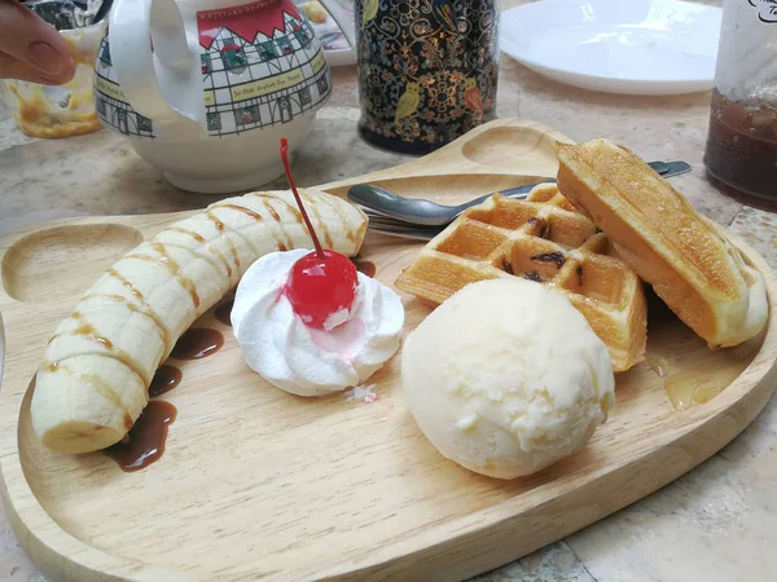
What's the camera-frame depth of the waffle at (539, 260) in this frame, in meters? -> 0.383
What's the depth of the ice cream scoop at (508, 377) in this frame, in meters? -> 0.308
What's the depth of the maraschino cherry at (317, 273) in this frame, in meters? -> 0.353
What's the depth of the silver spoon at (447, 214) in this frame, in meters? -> 0.425
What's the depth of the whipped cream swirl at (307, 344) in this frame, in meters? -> 0.355
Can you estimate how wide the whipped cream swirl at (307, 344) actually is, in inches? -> 2.1
